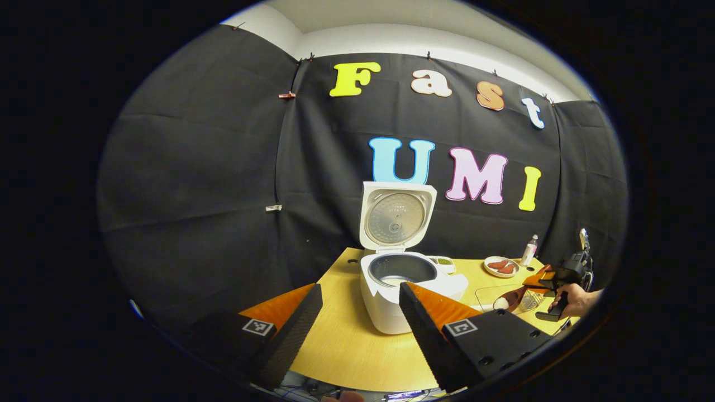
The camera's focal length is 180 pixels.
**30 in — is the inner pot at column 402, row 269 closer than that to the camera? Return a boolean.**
true

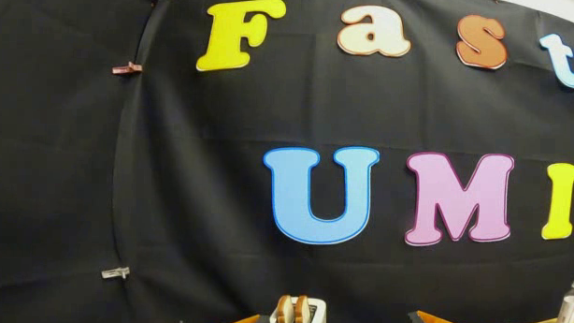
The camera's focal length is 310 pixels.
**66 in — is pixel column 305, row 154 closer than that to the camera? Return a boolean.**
true

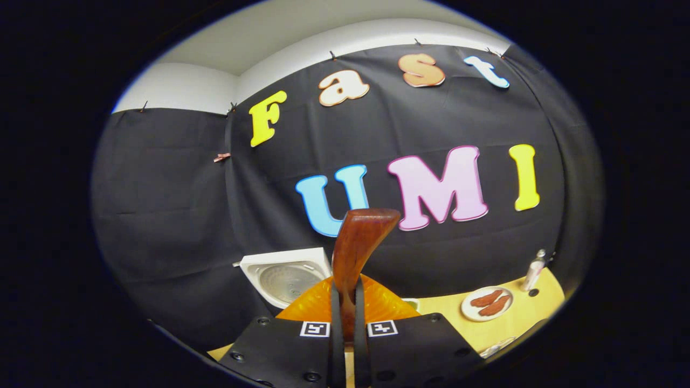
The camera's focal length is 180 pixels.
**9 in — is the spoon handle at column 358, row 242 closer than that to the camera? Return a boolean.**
true

